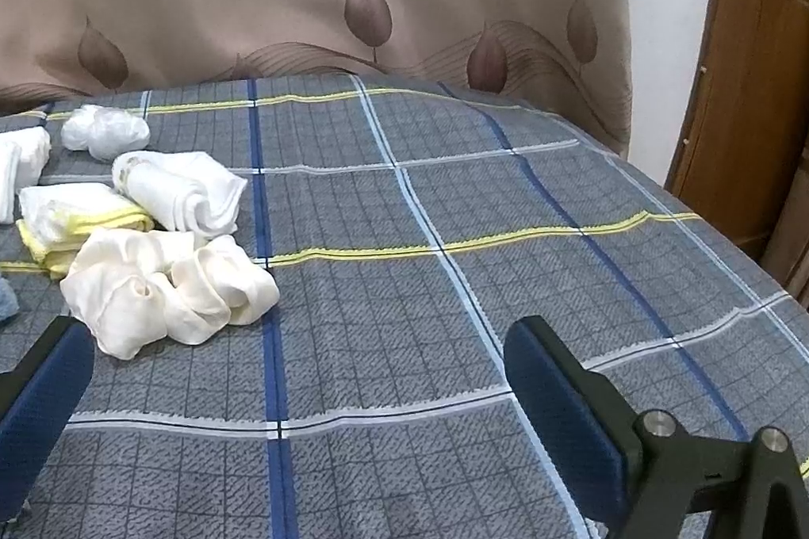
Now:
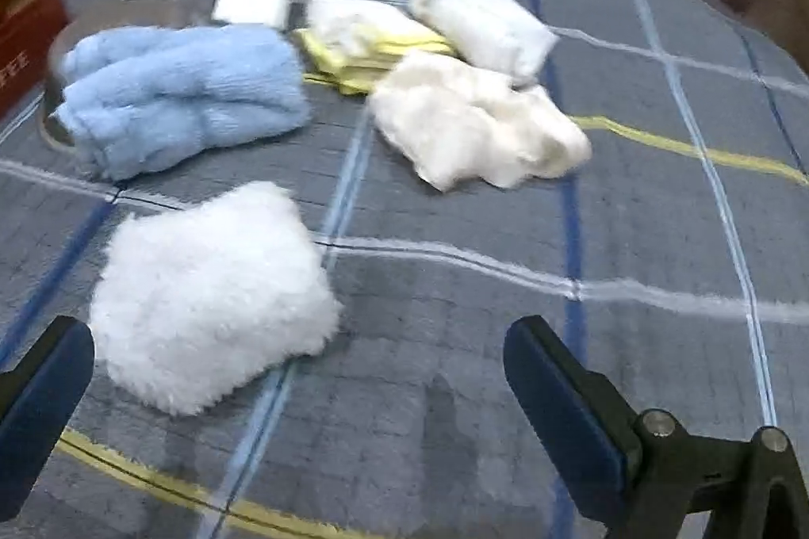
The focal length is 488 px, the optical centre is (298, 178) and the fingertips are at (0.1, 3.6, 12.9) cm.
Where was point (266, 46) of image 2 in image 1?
out of view
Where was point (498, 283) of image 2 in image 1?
[187, 440]
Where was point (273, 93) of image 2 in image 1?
out of view
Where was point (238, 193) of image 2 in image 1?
out of view
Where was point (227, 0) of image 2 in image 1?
out of view
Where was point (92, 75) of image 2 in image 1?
out of view
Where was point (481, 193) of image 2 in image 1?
[172, 353]
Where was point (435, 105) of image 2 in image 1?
[105, 282]
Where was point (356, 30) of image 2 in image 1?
[51, 217]
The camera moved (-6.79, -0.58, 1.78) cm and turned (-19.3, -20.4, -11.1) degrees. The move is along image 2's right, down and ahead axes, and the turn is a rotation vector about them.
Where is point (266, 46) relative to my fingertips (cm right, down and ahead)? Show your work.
In image 1: out of view, so can't triangulate
Depth ≈ 21.9 cm
Right of the camera ≈ -1.5 cm
Down from the camera ≈ -6.1 cm
From the fingertips = (right, down, depth) − fingertips = (-1.5, -6.1, 21.9) − (0.1, 3.6, 12.9) = (-1.6, -9.7, 9.0) cm
Between the fingers? no
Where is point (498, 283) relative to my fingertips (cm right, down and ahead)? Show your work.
In image 1: (187, 440)
Lens distortion: too large to triangulate
Depth ≈ 17.3 cm
Right of the camera ≈ 7.7 cm
Down from the camera ≈ 4.0 cm
From the fingertips = (right, down, depth) − fingertips = (7.7, 4.0, 17.3) − (0.1, 3.6, 12.9) = (7.6, 0.4, 4.4) cm
Between the fingers? no
